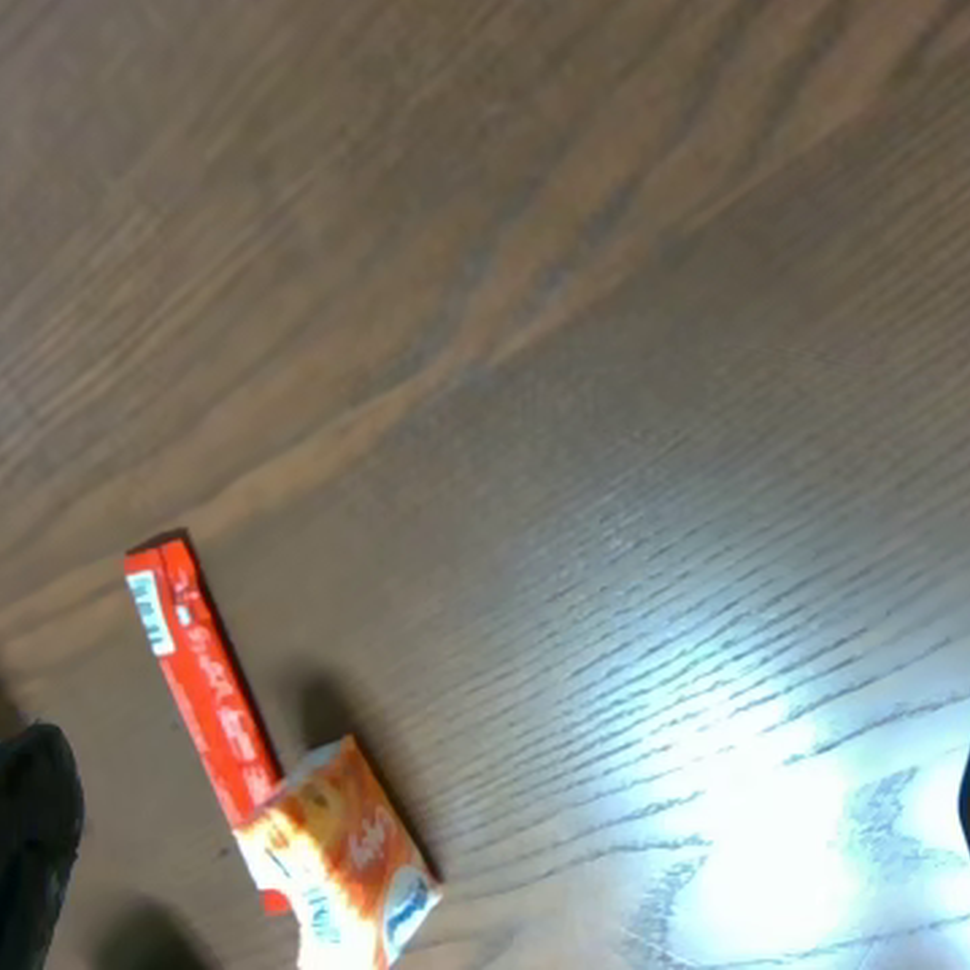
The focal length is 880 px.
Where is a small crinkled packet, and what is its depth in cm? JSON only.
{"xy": [330, 849], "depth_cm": 29.6}
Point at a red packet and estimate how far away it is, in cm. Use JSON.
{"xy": [185, 633], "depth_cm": 33.7}
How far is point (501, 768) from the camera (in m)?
0.322
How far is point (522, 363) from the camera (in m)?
0.284
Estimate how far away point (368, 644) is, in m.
0.326
